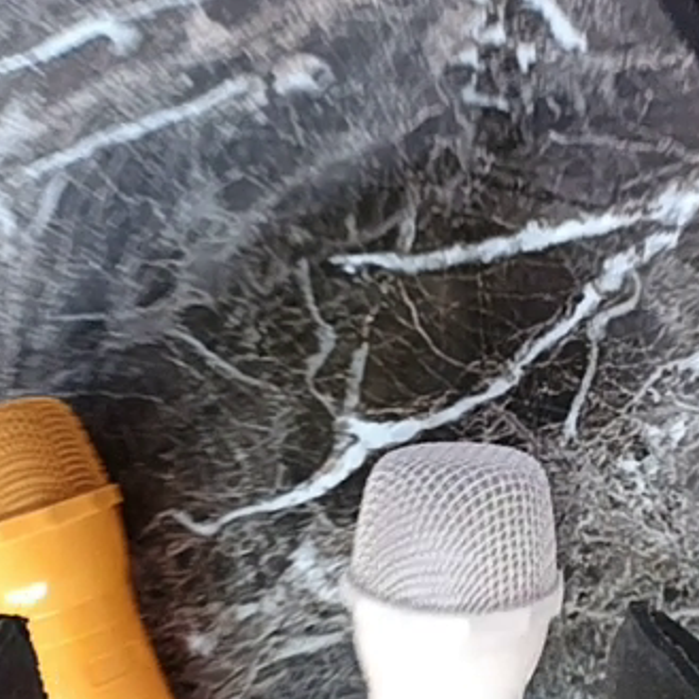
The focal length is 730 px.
### On the horizontal interval spanning the centers of the cream microphone at pixel (455, 578) and the orange microphone at pixel (35, 521), which end, right or left, is the orange microphone at pixel (35, 521) at?
A: right
B: left
B

### Pushing the orange microphone at pixel (35, 521) from its left side in the image, would it travel toward the middle or the edge of the photo?
A: the middle
B: the edge
A

### Compared with the right side of the image, does the left side show more or less of the cream microphone at pixel (455, 578)?
A: more
B: less
B

